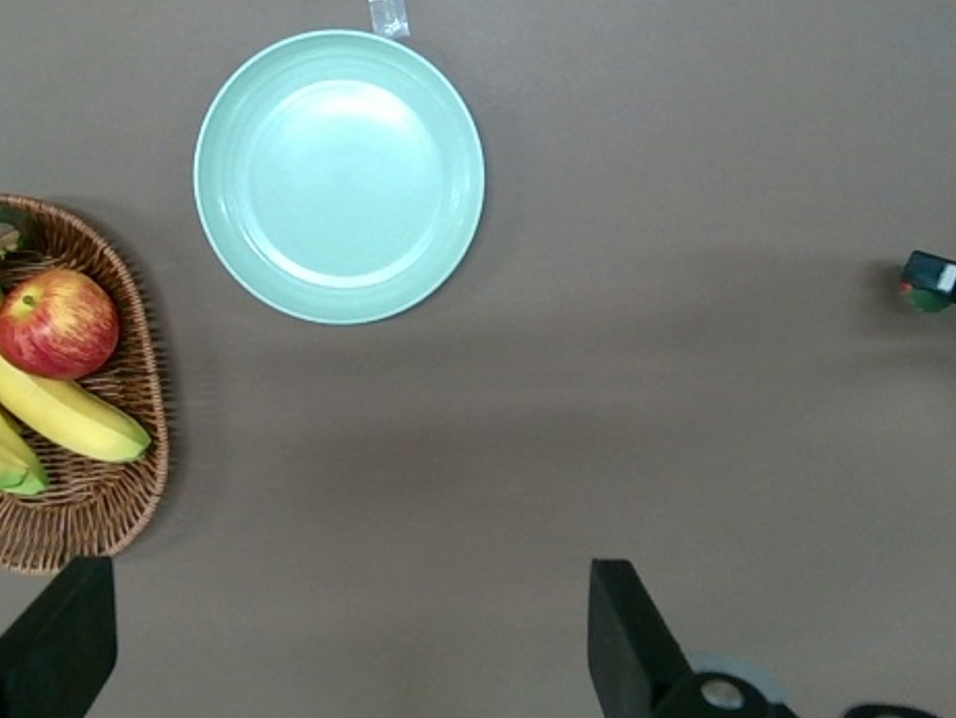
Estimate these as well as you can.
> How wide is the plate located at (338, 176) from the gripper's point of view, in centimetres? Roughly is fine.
20 centimetres.
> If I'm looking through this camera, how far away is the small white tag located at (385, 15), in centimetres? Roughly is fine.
54 centimetres.
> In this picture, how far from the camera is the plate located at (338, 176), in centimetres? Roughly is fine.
56 centimetres.
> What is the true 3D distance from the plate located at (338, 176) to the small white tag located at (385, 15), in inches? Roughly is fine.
4 inches.
